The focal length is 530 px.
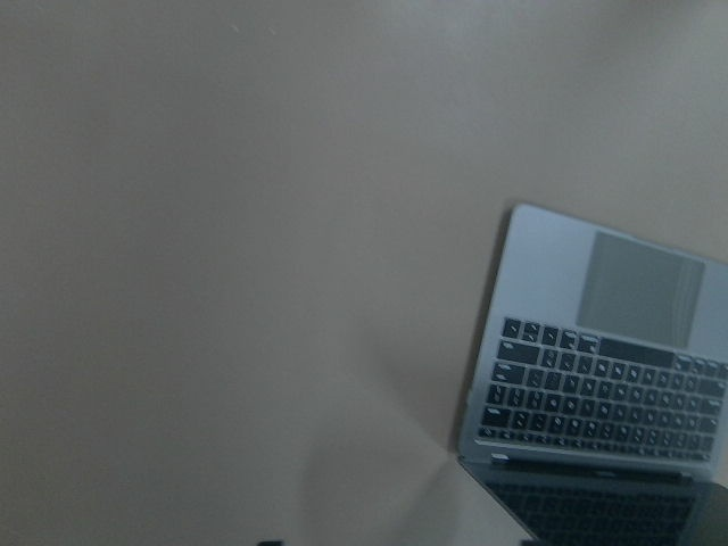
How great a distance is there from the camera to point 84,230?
33.2 centimetres

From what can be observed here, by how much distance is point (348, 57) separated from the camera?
0.38 metres

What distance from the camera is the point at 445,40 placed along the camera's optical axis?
40.6 centimetres

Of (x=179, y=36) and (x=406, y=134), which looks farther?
(x=406, y=134)

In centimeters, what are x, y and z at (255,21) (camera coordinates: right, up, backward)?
(-7.4, 17.3, -35.8)

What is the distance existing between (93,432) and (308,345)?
151 mm

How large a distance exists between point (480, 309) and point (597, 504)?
171 mm

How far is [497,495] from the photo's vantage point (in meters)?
0.37

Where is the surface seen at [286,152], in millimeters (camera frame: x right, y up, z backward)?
(-55, 86, -371)

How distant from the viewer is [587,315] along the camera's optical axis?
45.9cm

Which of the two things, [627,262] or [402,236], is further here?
[627,262]

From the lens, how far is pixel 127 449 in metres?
0.35

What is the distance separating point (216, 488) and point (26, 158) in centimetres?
24.8

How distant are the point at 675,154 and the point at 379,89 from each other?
296 mm

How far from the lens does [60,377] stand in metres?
0.33

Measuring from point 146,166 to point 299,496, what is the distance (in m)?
0.26

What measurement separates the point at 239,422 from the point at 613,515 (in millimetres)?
282

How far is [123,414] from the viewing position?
347 mm

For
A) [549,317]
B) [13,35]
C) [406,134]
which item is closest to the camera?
[13,35]

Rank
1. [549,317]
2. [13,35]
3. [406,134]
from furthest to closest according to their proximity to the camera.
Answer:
[549,317], [406,134], [13,35]

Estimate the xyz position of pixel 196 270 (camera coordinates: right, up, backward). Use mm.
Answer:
(-113, 4, -356)

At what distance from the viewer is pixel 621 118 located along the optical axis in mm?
467
